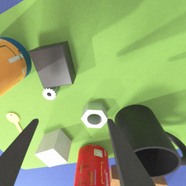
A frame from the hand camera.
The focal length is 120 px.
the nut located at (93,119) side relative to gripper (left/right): Right.
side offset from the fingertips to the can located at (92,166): 2.7 centimeters right.
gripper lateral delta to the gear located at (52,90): 3.5 centimeters left.
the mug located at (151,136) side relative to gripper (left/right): Right.
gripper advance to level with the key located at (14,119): 8.7 centimeters.
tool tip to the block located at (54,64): 7.1 centimeters.
